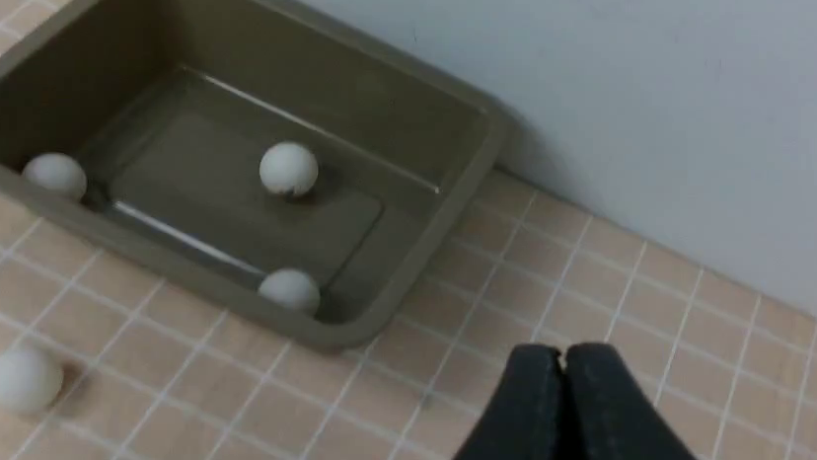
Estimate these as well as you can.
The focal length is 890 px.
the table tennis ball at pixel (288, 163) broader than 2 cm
Yes
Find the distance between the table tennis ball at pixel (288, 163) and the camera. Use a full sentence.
The table tennis ball at pixel (288, 163) sits 62.8 cm from the camera.
